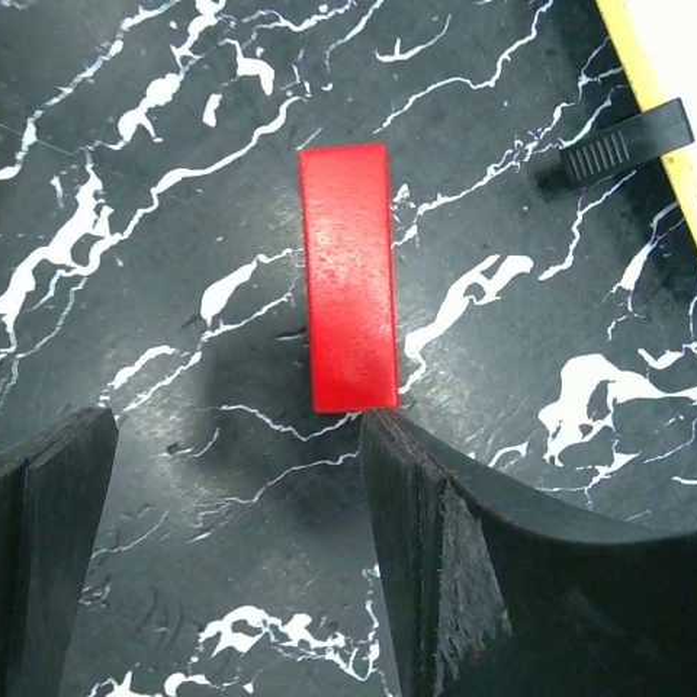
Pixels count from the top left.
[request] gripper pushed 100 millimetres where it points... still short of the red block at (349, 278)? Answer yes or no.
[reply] No
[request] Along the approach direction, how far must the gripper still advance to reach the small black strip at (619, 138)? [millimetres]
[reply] 64 millimetres
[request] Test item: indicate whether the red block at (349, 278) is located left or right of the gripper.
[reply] Right
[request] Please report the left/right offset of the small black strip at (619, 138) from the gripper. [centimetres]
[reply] 11.0 centimetres to the right
